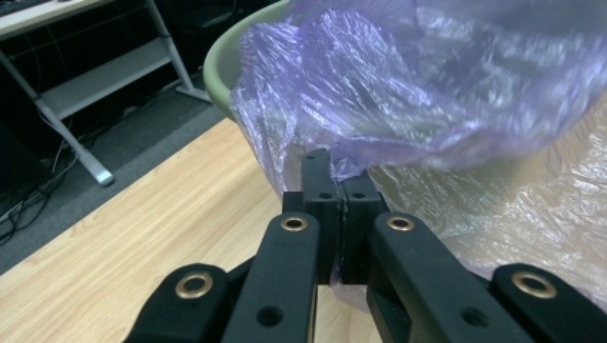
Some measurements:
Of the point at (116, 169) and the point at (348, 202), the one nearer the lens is the point at (348, 202).
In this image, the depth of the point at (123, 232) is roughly 36.8 centimeters.
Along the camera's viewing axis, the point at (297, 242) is 7.1 centimeters out.
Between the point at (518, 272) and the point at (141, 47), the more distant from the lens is the point at (141, 47).
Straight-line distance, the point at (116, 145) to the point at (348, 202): 200.7 centimeters.
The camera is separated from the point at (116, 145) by 176.8 centimeters.
